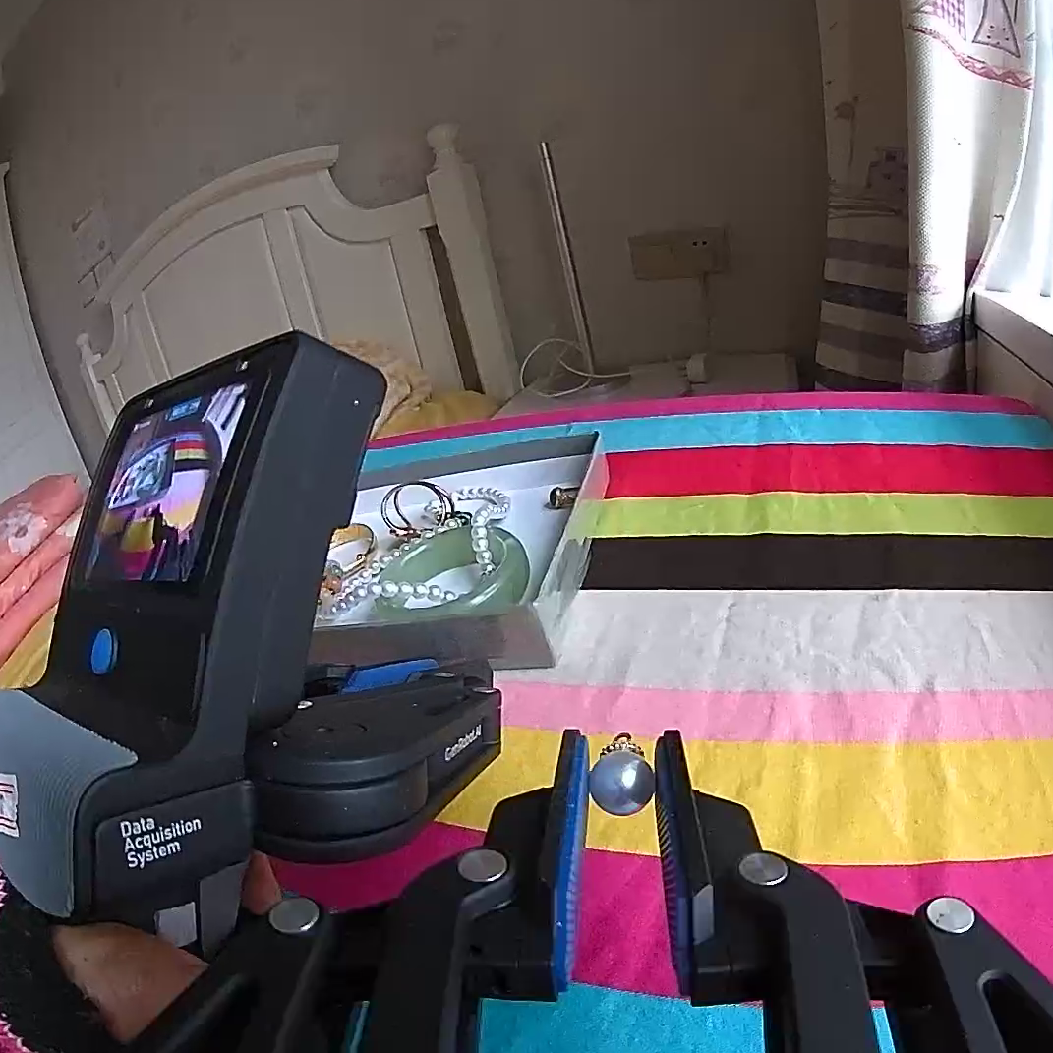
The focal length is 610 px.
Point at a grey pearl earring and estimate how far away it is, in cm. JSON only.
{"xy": [622, 787], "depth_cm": 11.6}
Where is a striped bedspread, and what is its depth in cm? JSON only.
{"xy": [860, 642], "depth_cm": 22.3}
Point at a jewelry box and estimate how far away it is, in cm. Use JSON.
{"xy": [554, 583], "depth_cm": 24.3}
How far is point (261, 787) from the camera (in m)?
0.08
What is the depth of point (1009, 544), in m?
0.25
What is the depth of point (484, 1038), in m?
0.13
